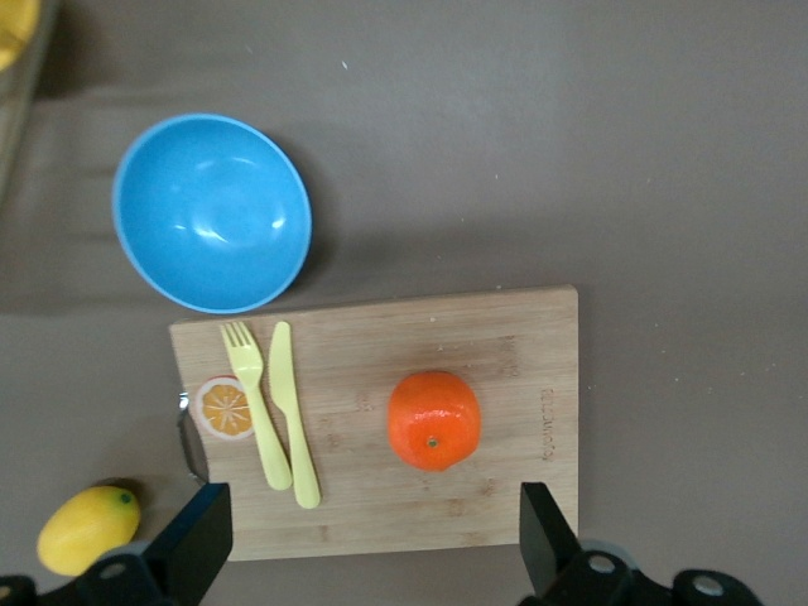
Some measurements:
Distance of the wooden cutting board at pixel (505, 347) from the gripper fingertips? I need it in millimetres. 250
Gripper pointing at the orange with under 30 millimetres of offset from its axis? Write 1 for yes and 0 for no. 0
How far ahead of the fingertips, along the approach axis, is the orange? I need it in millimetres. 184
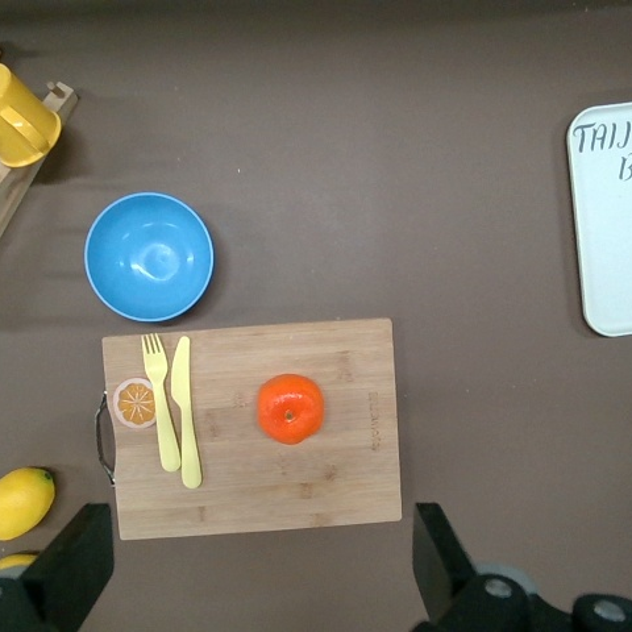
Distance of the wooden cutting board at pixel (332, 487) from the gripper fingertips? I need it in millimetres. 446
